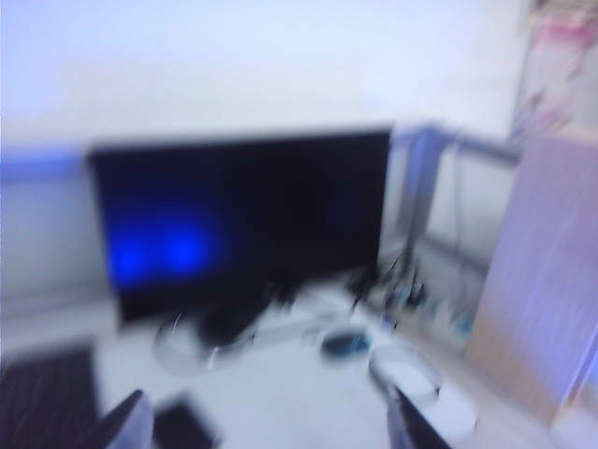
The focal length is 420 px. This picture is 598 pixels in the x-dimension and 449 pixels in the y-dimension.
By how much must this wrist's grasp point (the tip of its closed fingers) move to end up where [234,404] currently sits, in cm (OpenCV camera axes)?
(-10.8, 25.3, 59.9)

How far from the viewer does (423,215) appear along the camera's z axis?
1.081 m

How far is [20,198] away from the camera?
26.08 inches

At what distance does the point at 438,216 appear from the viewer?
106.2 centimetres

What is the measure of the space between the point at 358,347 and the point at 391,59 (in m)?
0.622

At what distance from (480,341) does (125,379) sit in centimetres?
67.6

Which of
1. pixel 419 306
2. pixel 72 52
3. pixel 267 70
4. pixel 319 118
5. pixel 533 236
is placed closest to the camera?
pixel 72 52

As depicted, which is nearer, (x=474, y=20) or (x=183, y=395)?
(x=183, y=395)

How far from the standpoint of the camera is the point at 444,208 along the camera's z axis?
1043 mm

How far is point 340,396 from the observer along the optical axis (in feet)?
2.376

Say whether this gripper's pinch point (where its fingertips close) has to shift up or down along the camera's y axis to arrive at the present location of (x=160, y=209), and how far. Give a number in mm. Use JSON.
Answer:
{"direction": "up", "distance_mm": 64}

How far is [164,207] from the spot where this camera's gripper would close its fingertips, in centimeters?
62.3

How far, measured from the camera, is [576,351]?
0.690 metres

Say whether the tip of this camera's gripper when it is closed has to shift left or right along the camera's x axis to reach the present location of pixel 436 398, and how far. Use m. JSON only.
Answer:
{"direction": "right", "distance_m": 0.232}

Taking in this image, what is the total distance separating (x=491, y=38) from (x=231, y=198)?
2.591 ft

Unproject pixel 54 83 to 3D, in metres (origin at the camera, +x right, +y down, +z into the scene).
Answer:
(-0.394, -0.222, 0.665)

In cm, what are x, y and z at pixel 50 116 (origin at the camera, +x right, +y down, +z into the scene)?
(-40.9, -17.4, 68.1)

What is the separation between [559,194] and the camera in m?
0.673

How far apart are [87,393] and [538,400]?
772 millimetres

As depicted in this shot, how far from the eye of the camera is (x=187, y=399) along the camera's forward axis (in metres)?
0.692

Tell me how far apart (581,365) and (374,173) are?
48.0cm

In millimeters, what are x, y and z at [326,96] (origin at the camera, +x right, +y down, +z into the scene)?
(42, -276, 907)

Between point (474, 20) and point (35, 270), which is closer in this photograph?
point (35, 270)

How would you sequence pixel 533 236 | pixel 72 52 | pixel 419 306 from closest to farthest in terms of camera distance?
pixel 72 52 < pixel 533 236 < pixel 419 306

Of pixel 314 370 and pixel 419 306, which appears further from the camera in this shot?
pixel 419 306

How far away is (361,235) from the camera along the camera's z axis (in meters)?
0.894

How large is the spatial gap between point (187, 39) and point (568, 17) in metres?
1.031
